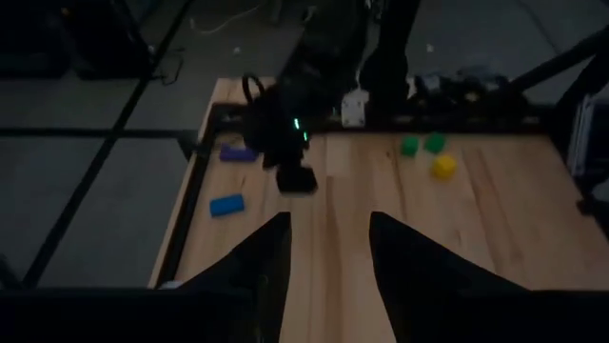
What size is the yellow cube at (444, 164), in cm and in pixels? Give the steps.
Real span ≈ 4.6 cm
Opposite edges: (440, 178), (447, 156)
Span in pixels = sqrt((447 - 440)^2 + (178 - 156)^2) = 23 px
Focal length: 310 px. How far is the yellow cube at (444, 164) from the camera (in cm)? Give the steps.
Depth = focal length * real span / span in pixels = 310 * 4.6 / 23 = 62.0 cm
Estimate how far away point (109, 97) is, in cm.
210.6
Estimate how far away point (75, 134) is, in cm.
191.4
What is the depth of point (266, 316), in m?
0.066
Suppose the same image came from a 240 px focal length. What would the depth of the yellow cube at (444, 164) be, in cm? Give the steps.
Depth = focal length * real span / span in pixels = 240 * 4.6 / 23 = 48.0 cm
